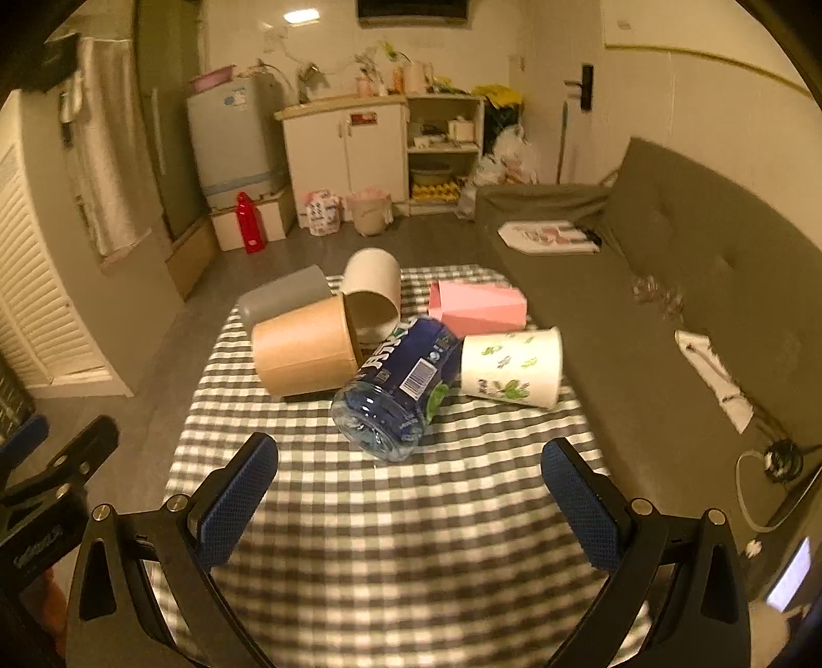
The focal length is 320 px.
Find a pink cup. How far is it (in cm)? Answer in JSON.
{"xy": [477, 311], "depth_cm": 30.2}
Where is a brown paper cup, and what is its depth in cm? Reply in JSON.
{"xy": [305, 352], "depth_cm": 24.6}
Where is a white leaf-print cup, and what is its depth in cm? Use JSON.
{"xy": [510, 368], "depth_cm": 24.3}
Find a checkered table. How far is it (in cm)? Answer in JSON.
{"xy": [390, 519], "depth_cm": 20.6}
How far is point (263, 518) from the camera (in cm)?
20.2
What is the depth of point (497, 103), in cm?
151.0
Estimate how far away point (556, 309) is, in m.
0.71
